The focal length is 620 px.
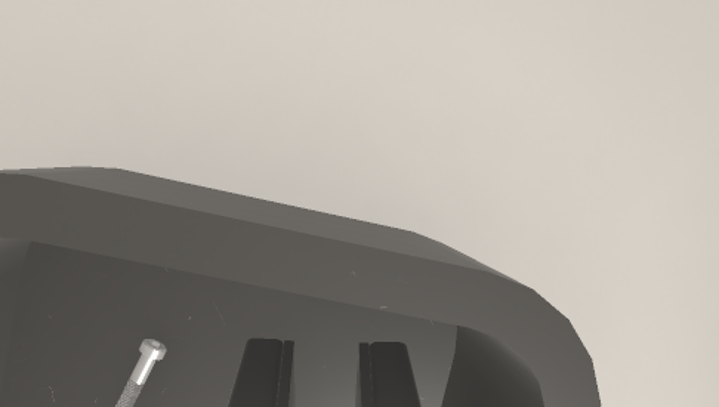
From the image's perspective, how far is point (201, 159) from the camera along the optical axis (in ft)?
0.385

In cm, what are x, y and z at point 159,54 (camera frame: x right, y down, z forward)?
(-3.7, -2.8, 11.5)

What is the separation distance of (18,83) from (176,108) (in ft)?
0.094

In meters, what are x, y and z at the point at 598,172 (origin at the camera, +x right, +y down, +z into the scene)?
(0.048, -0.006, 0.128)

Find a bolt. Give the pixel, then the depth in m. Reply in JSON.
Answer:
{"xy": [138, 378], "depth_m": 0.112}

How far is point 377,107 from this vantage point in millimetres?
121

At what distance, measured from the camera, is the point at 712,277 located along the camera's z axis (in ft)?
0.438

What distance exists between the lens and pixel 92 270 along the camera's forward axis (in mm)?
113

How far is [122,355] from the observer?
115mm

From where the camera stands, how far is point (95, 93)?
0.114m

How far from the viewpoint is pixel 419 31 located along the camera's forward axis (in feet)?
0.398

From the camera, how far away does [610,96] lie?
12.7 cm
